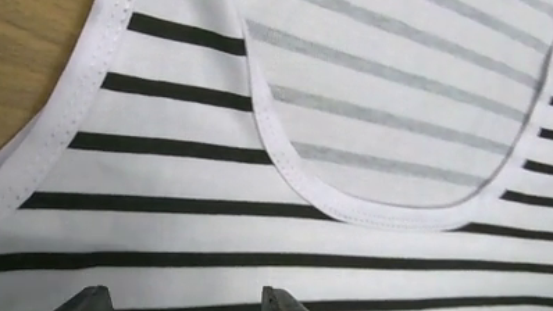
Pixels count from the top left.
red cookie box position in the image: not in view
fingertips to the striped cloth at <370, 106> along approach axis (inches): 3.9
